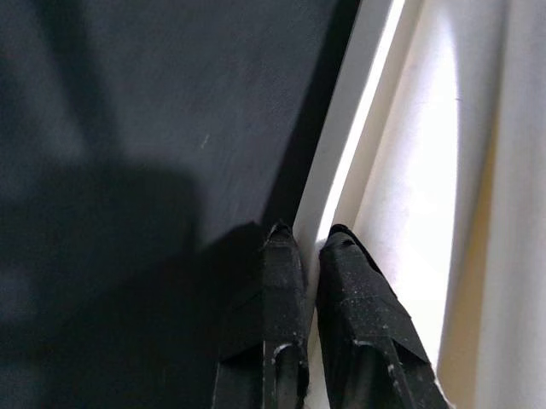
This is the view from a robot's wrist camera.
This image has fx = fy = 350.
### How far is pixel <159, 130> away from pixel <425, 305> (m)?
My estimate is 0.096 meters.

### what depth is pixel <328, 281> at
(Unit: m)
0.075 meters from the camera.

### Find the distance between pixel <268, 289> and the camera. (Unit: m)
It's 0.069 meters away.

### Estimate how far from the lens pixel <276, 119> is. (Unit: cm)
The depth is 12.2 centimeters.

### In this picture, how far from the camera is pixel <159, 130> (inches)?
Maybe 4.4 inches.

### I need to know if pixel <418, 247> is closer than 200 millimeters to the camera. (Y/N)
Y.

